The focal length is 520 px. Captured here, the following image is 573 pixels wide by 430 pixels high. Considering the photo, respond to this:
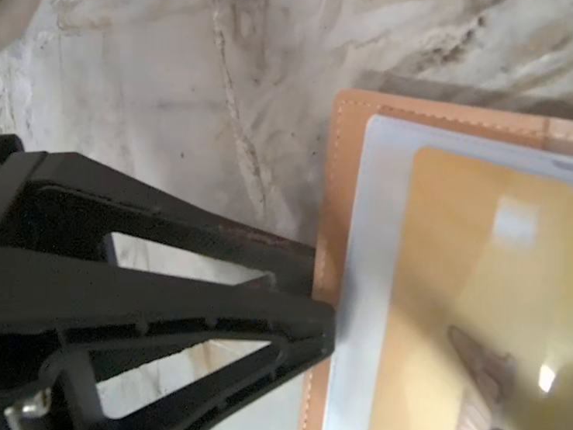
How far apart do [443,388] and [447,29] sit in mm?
79

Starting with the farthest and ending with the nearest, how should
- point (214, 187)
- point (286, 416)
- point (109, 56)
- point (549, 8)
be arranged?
point (109, 56) → point (214, 187) → point (286, 416) → point (549, 8)

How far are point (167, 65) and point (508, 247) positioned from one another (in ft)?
0.542

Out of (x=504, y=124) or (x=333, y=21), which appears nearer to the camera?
(x=504, y=124)

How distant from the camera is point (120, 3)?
0.834 ft

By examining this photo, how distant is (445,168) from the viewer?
117 mm

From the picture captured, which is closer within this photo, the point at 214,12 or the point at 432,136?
the point at 432,136

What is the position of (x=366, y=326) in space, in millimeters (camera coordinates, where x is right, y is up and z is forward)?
(21, -27, 138)

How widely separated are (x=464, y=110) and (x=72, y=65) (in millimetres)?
256

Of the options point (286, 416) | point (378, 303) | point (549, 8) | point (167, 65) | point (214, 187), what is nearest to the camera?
point (549, 8)

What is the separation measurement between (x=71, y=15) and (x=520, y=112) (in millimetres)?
273

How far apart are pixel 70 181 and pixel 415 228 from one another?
0.280 ft

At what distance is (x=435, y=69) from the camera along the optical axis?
125 millimetres

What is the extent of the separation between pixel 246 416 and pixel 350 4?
0.443ft

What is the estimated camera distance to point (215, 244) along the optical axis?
144 mm

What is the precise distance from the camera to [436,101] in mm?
121

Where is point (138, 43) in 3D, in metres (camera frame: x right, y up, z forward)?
(-0.067, 0.075, 0.242)

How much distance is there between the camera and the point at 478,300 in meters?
0.113

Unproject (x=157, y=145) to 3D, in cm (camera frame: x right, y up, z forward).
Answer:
(-5.5, 2.9, 23.4)

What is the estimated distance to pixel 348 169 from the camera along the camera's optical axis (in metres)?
0.140

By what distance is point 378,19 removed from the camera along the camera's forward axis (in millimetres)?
137

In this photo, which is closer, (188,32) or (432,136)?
(432,136)

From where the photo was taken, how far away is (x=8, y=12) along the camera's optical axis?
0.281 feet
